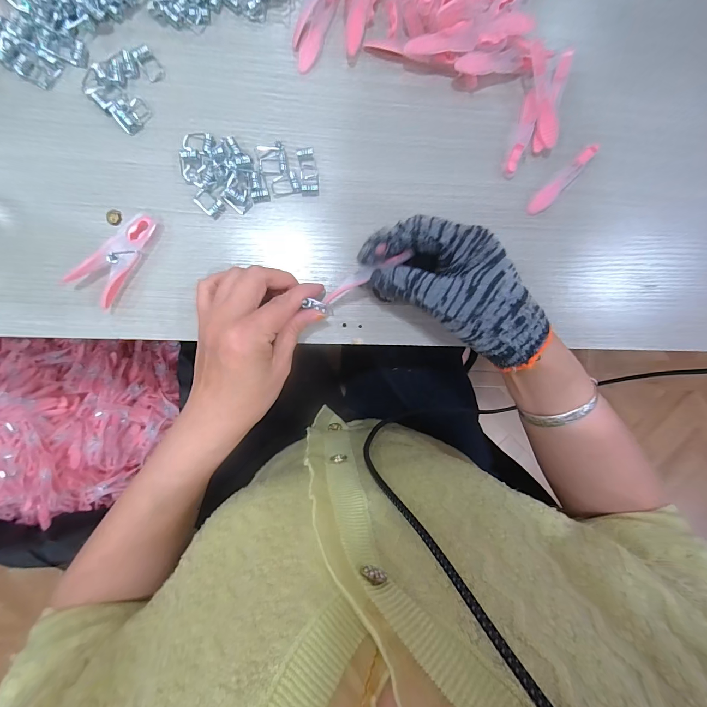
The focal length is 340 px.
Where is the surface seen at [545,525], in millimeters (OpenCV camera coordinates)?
(125, 111, 220)

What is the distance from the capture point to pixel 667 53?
42.5cm

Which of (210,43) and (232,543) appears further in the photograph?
(210,43)

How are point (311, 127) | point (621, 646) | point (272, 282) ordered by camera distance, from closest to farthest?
point (621, 646) → point (272, 282) → point (311, 127)

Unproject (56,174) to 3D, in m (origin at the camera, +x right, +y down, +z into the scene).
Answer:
(-0.230, -0.139, 0.263)

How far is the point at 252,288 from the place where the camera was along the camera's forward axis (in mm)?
238

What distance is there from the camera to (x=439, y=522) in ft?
0.677

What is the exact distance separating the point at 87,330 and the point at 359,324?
0.219 m

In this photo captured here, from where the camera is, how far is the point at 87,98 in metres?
0.258

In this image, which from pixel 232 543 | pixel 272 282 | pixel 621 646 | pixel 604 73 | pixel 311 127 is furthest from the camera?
pixel 604 73

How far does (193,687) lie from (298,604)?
51 mm

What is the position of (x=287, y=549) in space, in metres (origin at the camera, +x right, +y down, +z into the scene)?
(-0.039, 0.114, 0.197)

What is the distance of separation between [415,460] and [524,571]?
0.331ft

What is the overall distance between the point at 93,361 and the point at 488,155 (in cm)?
68.9

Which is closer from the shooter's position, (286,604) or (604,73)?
(286,604)

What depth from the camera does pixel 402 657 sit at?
14.4cm

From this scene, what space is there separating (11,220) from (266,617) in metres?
0.342

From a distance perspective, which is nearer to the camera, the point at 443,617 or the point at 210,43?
the point at 443,617

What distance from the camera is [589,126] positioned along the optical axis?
526 mm

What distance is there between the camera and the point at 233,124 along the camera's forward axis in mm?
272

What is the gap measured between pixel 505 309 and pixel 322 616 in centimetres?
19.8

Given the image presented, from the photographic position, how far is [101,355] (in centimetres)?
61.6

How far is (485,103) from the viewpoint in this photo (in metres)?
0.286
